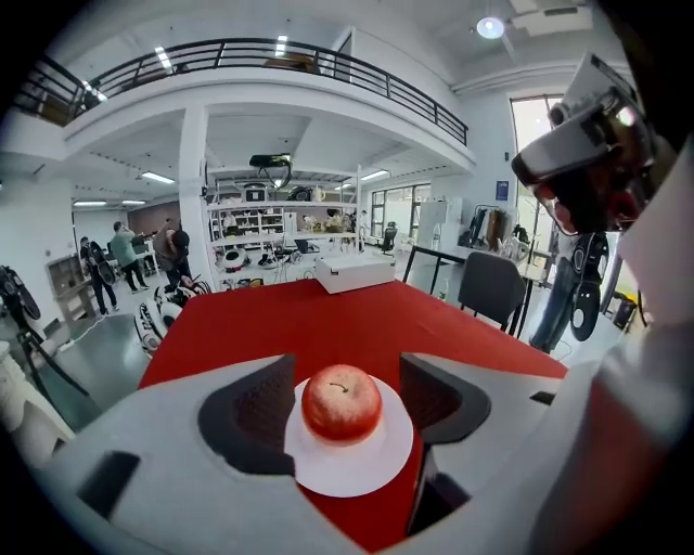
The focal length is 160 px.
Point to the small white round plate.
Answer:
[357, 466]

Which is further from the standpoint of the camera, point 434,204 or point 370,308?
point 434,204

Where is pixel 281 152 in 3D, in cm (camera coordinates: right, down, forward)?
(-150.9, -286.2, 312.7)

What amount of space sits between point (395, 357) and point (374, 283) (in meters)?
0.297

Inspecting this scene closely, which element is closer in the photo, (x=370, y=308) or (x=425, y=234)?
(x=370, y=308)

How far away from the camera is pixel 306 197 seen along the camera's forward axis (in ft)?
6.576

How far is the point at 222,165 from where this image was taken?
323.6cm

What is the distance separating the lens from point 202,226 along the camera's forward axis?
1.438 m

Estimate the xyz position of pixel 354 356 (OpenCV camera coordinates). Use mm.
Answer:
(13, 136, 259)

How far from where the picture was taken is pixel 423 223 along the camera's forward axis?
14.591ft

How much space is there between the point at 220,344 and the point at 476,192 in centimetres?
509.6

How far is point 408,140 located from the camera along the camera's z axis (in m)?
2.194

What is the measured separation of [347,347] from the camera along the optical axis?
27.8 cm

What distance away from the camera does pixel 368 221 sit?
5709 mm

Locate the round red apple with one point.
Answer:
[342, 403]

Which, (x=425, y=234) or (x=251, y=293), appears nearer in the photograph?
(x=251, y=293)

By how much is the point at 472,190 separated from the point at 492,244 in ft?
5.145

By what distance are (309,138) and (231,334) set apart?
373.4 centimetres

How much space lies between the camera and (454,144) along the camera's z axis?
2519 millimetres
